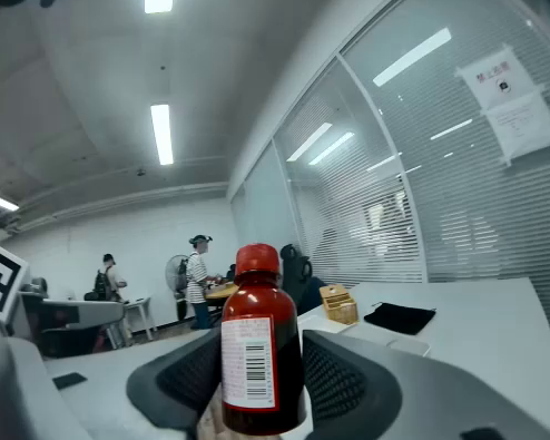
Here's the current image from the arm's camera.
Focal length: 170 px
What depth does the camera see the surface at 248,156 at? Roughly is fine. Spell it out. Two hundred forty-two centimetres.
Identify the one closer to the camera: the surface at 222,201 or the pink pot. Not in frame.
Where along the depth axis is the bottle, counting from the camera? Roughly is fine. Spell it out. Seven centimetres.
